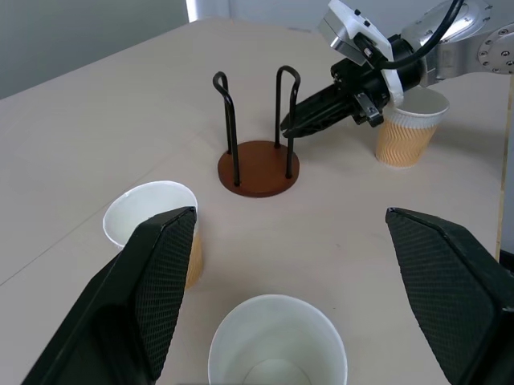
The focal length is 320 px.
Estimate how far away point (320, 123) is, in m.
0.33
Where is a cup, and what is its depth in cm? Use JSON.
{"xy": [275, 340], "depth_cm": 22.4}
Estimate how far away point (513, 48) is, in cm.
27.4
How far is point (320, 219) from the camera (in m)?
0.35
